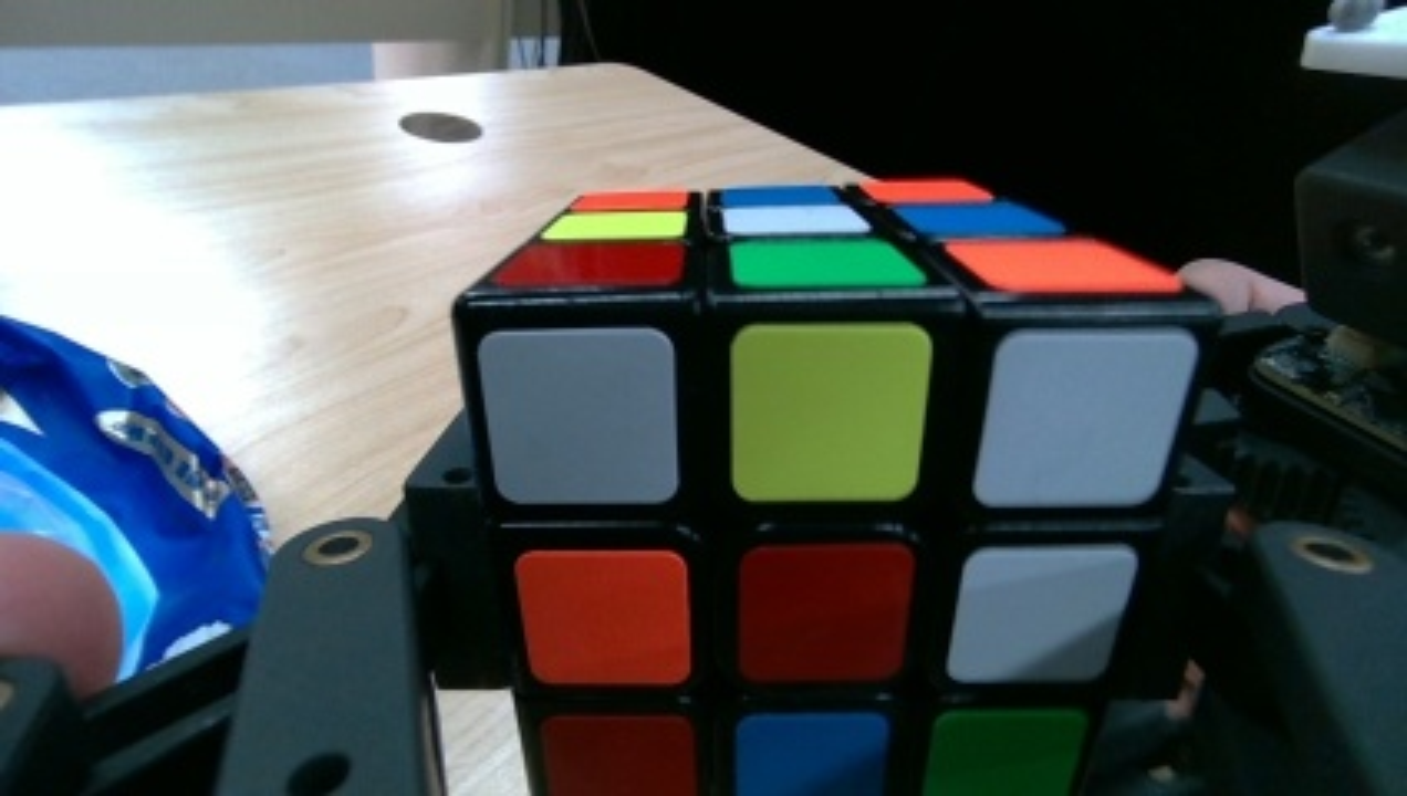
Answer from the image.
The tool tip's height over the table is 11 cm.
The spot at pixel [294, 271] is 0 cm above the table.
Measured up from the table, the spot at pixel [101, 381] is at 3 cm.
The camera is 17 cm above the table.
